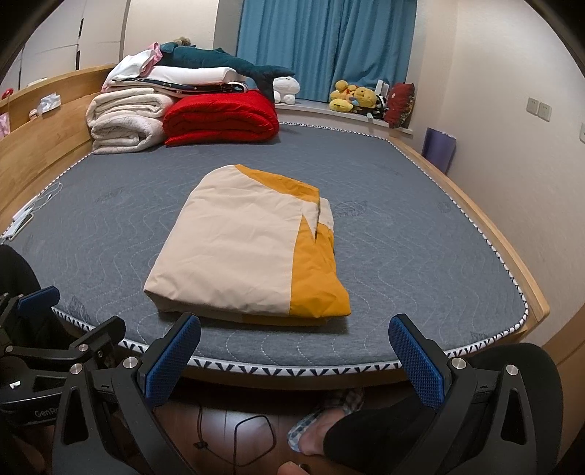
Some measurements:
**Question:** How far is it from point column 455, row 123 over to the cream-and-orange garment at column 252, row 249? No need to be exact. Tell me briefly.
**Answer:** About 159 cm.

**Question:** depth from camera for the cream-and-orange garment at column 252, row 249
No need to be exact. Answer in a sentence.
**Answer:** I'd estimate 33 cm.

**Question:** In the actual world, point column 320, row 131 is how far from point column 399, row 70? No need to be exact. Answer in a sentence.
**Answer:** My estimate is 125 cm.

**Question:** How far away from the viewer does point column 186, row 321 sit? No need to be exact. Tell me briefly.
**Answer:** Close to 10 cm.

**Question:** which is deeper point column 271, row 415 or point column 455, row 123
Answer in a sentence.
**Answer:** That would be point column 455, row 123.

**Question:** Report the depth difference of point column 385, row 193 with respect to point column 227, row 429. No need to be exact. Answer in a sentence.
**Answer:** That's about 28 cm.

